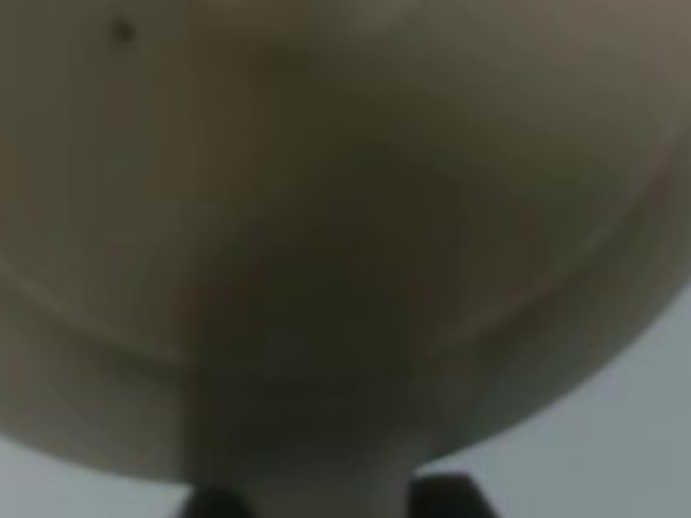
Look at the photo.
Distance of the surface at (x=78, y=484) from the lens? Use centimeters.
50.6 centimeters
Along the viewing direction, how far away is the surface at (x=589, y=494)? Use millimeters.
540 millimeters
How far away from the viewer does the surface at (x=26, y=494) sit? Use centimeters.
48.1 centimeters
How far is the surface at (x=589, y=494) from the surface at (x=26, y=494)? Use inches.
7.6 inches
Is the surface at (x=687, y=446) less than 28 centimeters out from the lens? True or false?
false
